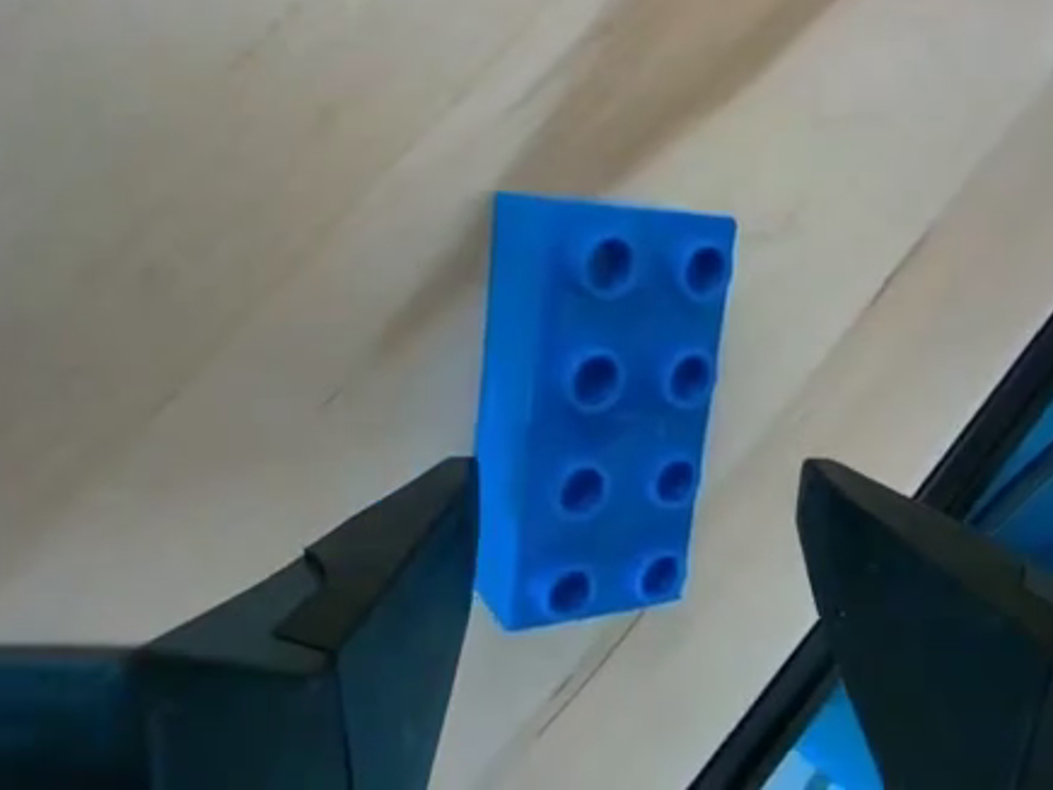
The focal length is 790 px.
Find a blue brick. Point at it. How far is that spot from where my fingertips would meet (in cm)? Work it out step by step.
Where the fingertips would meet: pixel (653, 499), depth ~ 11.0 cm
Blue brick: pixel (604, 411), depth ~ 10.9 cm
Forward = object depth - fingertip depth = 10.9 - 11.0 = -0.1 cm
Right of the fingertips ~ -0.7 cm
Down from the fingertips ~ -1.2 cm
Straight-line distance = sqrt(forward**2 + right**2 + down**2) = sqrt((-0.1)**2 + (-0.7)**2 + (-1.2)**2) = 1.4 cm
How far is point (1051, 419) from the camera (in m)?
0.19
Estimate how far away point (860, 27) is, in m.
0.14
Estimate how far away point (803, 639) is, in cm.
17.3
